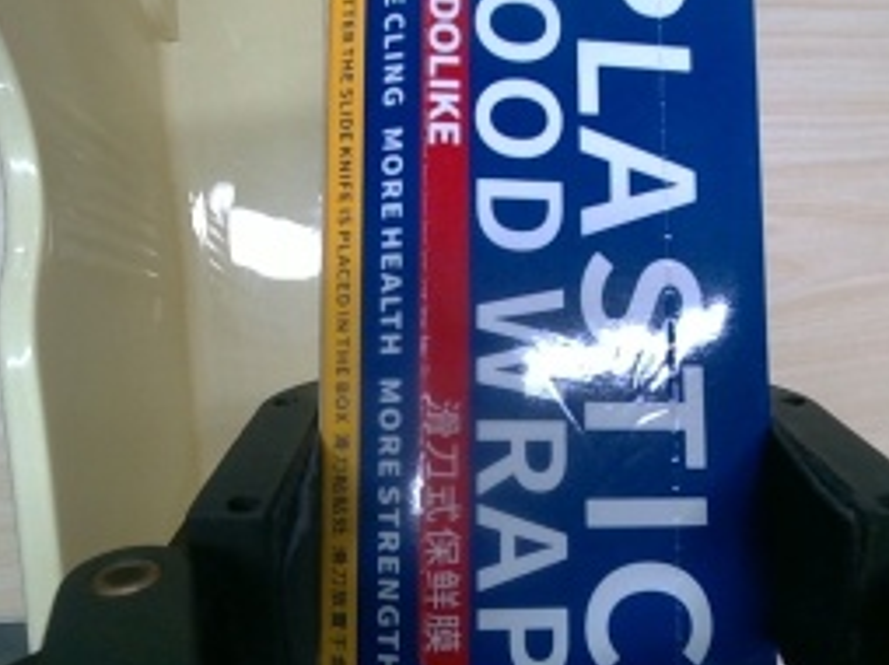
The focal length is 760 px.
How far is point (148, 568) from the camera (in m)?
0.068
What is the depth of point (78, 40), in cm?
24.3
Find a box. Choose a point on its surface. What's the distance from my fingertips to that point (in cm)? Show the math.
Where the fingertips would meet: pixel (520, 439), depth ≈ 11.4 cm
Box: pixel (551, 656), depth ≈ 8.5 cm
Ahead = object depth − fingertip depth = 8.5 − 11.4 = -2.9 cm
Right of the fingertips ≈ 0.1 cm
Down from the fingertips ≈ 2.2 cm
Straight-line distance = √(ahead² + right² + down²) = √((-2.9)² + 0.1² + 2.2²) = 3.6 cm
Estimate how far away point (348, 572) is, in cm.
8.6
